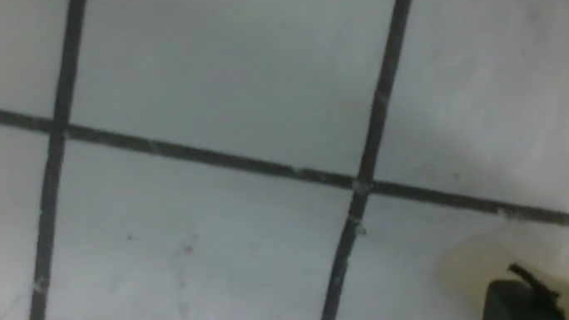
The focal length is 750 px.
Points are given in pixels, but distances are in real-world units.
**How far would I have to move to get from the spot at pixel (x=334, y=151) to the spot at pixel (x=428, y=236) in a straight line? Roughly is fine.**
about 2 cm

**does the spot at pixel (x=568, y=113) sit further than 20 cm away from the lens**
no

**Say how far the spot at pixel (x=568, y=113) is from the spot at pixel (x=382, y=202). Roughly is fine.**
about 3 cm

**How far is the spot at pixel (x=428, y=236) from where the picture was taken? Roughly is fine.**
about 13 cm

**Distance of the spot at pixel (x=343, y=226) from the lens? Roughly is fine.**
about 13 cm

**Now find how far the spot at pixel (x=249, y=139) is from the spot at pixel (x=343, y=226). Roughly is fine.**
about 2 cm

